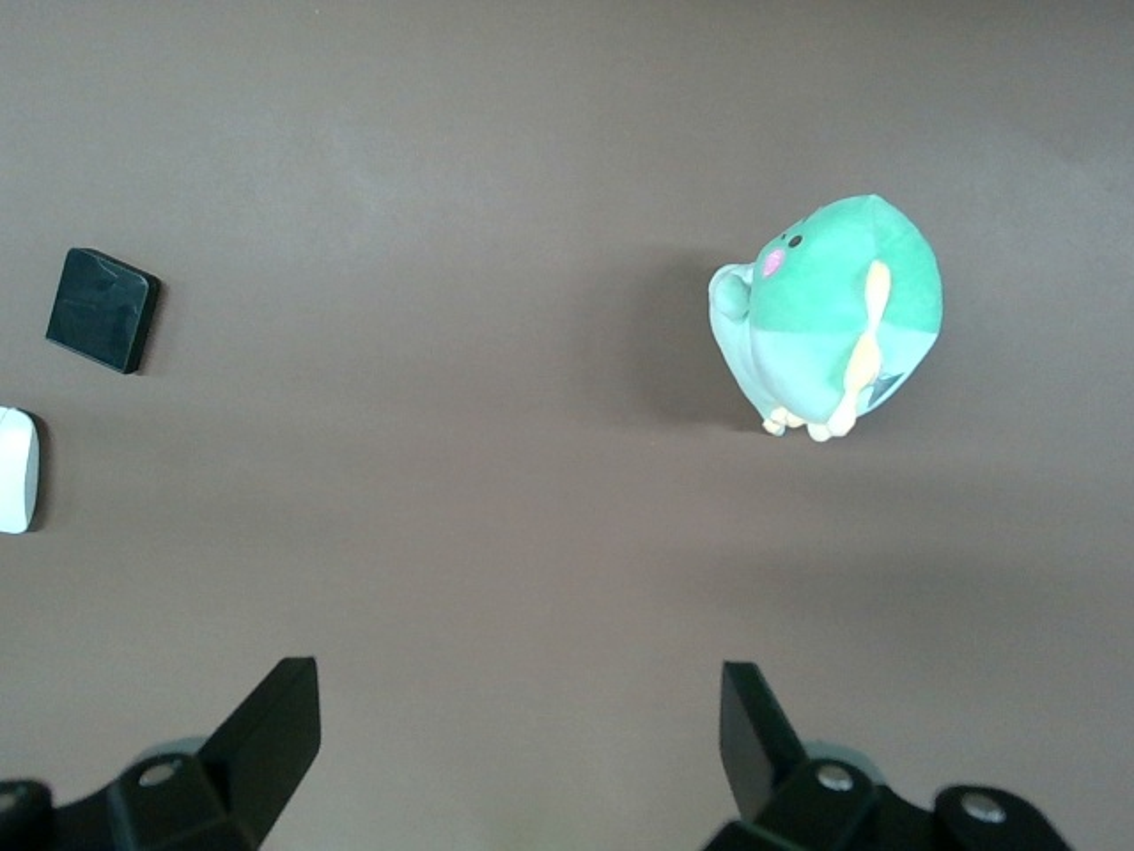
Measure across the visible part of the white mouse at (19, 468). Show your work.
Real span ≈ 10.6 cm
Edges: (19, 412), (19, 532)
Span in the image = 532 - 412 = 120 px
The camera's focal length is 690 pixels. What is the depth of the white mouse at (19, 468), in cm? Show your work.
Distance = focal length · real span / span in the image = 690 · 10.6 / 120 = 61.0 cm
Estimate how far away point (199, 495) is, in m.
0.589
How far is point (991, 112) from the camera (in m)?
0.498
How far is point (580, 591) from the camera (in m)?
0.577
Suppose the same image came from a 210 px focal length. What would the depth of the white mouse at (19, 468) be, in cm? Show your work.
Distance = focal length · real span / span in the image = 210 · 10.6 / 120 = 18.6 cm
